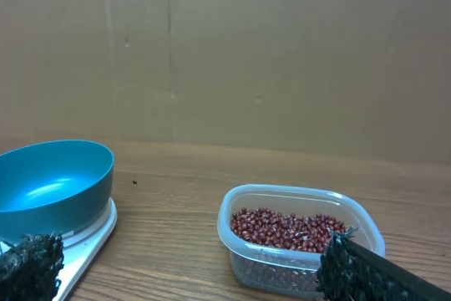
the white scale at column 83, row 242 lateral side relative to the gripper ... left
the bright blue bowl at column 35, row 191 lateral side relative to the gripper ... left
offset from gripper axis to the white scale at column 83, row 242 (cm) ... left by 13.4; down by 16.3
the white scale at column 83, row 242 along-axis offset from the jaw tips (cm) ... 17.2
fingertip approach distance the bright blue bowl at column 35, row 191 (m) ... 0.246
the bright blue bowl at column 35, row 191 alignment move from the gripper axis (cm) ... left by 22.7; down by 14.0
